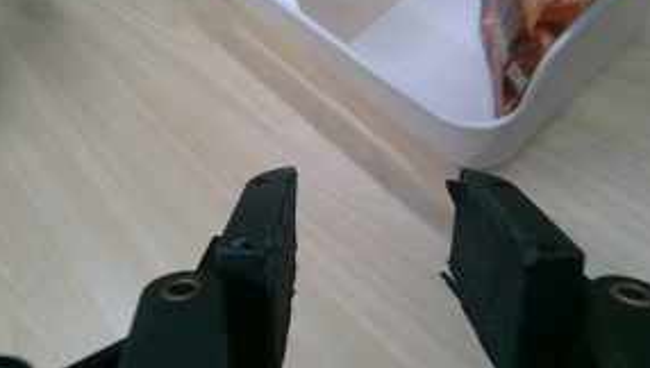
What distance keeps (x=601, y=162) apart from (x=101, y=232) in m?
0.24

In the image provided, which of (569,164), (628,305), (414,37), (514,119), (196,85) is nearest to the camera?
(628,305)

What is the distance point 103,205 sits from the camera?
25.9cm

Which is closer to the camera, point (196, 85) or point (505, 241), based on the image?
point (505, 241)

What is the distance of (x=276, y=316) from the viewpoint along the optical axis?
2.95 inches

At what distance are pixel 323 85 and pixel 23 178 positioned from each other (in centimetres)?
17.9

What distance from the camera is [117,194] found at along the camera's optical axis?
10.22 inches

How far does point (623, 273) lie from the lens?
190 mm

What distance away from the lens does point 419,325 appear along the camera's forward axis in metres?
0.20

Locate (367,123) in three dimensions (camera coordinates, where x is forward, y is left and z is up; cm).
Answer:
(24.4, -2.1, 3.0)

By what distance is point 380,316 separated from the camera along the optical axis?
0.20 metres

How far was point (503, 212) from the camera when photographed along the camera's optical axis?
0.08m

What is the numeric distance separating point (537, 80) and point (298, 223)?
0.395 ft

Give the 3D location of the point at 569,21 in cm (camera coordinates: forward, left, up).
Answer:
(15.4, -7.7, 5.1)

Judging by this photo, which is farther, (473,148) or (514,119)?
(473,148)

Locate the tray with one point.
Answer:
[571, 57]

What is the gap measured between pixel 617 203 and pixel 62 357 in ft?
0.82

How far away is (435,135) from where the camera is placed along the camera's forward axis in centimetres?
20.0
